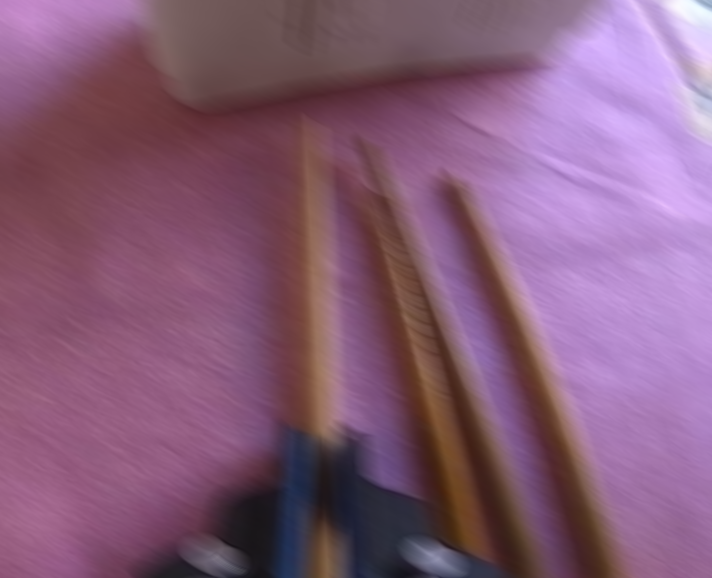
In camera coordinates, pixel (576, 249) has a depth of 0.155 metres.
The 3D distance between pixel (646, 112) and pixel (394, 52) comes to 0.097 metres.
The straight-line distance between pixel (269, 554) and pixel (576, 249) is 0.119 metres.
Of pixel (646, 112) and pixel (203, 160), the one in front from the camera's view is pixel (203, 160).
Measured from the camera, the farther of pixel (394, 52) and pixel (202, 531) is pixel (394, 52).
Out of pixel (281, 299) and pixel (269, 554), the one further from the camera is pixel (281, 299).
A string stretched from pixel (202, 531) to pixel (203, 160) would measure 0.094 metres.
